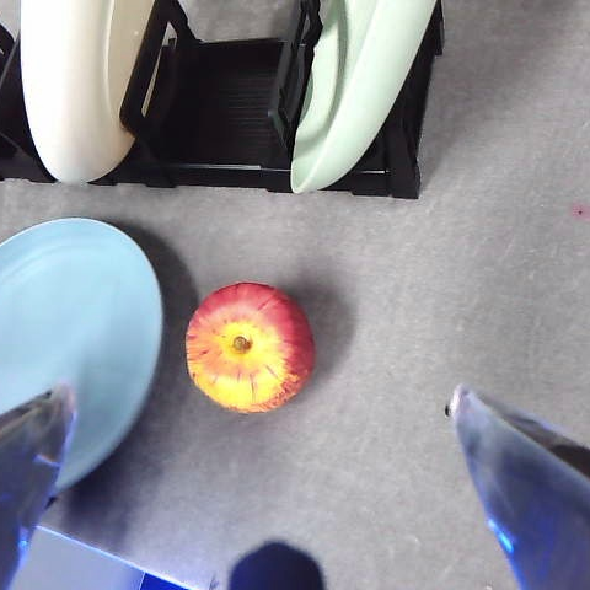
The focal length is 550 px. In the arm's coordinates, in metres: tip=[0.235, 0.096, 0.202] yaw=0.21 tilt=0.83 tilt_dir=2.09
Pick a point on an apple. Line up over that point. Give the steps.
Apple: pixel (251, 349)
Where the gripper would land: (376, 476)
Error right in the picture ≈ -0.052 m
Error up in the picture ≈ 0.058 m
Picture right, in the arm's axes = (cos(yaw), sin(yaw)) = (cos(0.21), sin(0.21)) = (0.978, 0.208)
Picture up, in the arm's axes = (-sin(yaw), cos(yaw)) = (-0.208, 0.978)
Move = error right · picture right + error up · picture up = -0.052 · (0.978, 0.208) + 0.058 · (-0.208, 0.978) = (-0.063, 0.046) m
Goal = tip + move = (0.235, 0.096) + (-0.063, 0.046) = (0.172, 0.142) m
Length of the move = √((-0.063)² + 0.046²) = 0.078 m
Lined up to begin with (within 0.02 m)? 0.078 ≥ 0.02, so no
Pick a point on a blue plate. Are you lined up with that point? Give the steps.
Blue plate: pixel (59, 306)
Where the gripper would land: (376, 476)
Error right in the picture ≈ -0.226 m
Error up in the picture ≈ 0.126 m
Picture right, in the arm's axes = (cos(yaw), sin(yaw)) = (cos(0.21), sin(0.21)) = (0.978, 0.208)
Picture up, in the arm's axes = (-sin(yaw), cos(yaw)) = (-0.208, 0.978)
Move = error right · picture right + error up · picture up = -0.226 · (0.978, 0.208) + 0.126 · (-0.208, 0.978) = (-0.247, 0.076) m
Goal = tip + move = (0.235, 0.096) + (-0.247, 0.076) = (-0.012, 0.172) m
Length of the move = √((-0.247)² + 0.076²) = 0.258 m
Lined up (within 0.02 m)? 0.258 ≥ 0.02, so no
